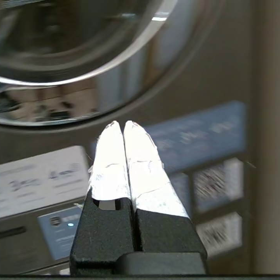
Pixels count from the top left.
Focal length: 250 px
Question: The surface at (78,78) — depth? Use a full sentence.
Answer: The photo places the surface at (78,78) at a depth of 38.6 cm.

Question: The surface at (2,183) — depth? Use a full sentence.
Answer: The photo places the surface at (2,183) at a depth of 38.5 cm.

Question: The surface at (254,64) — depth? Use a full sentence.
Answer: The photo places the surface at (254,64) at a depth of 51.0 cm.

